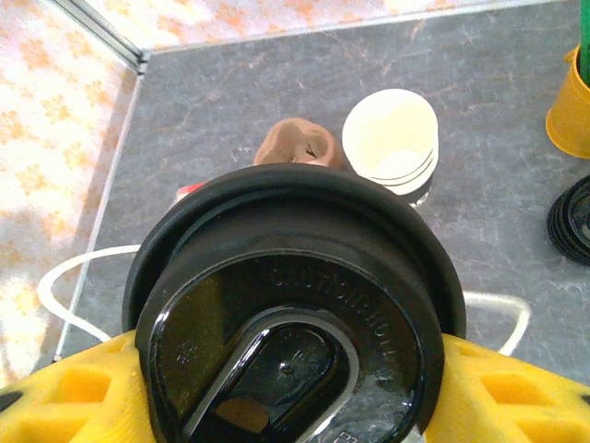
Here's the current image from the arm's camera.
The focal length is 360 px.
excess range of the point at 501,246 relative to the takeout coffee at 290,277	35.0 centimetres.
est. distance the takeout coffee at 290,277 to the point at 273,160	44.7 centimetres.
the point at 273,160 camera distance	50.6 centimetres.
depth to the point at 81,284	67.0 centimetres.
